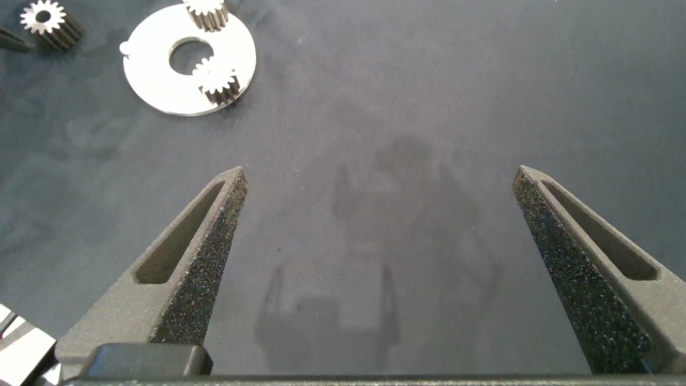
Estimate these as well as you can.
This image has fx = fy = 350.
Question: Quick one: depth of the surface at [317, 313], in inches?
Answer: 12.9 inches

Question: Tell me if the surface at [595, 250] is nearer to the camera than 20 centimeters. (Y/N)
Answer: Y

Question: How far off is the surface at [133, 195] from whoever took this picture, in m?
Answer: 0.342 meters

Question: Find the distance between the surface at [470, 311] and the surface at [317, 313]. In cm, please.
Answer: 14.8 centimeters

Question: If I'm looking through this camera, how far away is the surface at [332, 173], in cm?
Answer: 36.5 centimeters

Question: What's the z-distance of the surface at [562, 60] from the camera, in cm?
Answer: 42.9 centimeters

